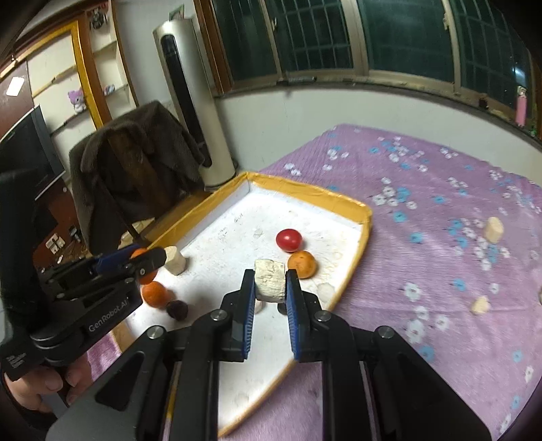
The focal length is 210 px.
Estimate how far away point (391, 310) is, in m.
0.177
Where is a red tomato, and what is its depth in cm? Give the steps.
Pixel: (288, 239)
Opposite edges: (281, 249), (296, 230)
Size in the image = sqrt((296 - 281)^2 + (249 - 230)^2) = 24 px
Physical size: about 2.8 cm
Depth = focal length * physical size / size in the image = 210 * 2.8 / 24 = 24.5 cm
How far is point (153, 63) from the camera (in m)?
1.187
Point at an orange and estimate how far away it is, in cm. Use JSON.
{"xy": [301, 261], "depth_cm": 21.6}
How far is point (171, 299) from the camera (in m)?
0.230
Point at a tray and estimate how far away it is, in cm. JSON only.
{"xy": [232, 230], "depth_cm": 30.5}
